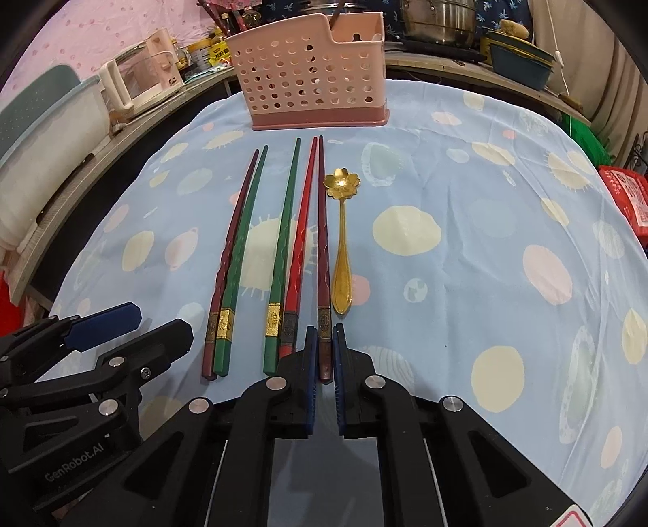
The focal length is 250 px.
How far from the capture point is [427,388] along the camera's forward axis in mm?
105

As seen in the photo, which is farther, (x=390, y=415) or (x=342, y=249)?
(x=342, y=249)

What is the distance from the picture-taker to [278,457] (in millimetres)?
96

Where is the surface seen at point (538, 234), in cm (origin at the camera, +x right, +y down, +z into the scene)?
(16.2, -2.9, 13.9)

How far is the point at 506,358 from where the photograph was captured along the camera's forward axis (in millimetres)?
102

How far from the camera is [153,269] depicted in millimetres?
177

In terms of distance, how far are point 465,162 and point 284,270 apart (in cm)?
19.2

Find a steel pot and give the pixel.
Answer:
(439, 18)

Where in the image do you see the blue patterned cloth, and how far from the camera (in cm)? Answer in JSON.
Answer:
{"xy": [465, 264], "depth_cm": 13.7}

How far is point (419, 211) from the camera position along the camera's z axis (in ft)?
0.549

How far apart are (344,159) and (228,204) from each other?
114 millimetres

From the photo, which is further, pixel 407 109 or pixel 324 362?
pixel 407 109

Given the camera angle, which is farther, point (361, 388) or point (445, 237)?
point (445, 237)

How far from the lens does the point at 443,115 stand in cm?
25.9

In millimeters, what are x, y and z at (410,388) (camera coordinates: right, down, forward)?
(41, 56, 107)

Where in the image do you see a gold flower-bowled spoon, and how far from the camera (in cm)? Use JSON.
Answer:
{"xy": [342, 243], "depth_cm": 16.1}

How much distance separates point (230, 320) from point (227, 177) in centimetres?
16.5

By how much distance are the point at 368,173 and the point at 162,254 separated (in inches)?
7.55

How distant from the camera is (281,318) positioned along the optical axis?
13.6cm

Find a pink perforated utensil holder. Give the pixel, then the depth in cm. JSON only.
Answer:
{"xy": [312, 68], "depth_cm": 21.2}

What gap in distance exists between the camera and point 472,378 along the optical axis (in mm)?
102
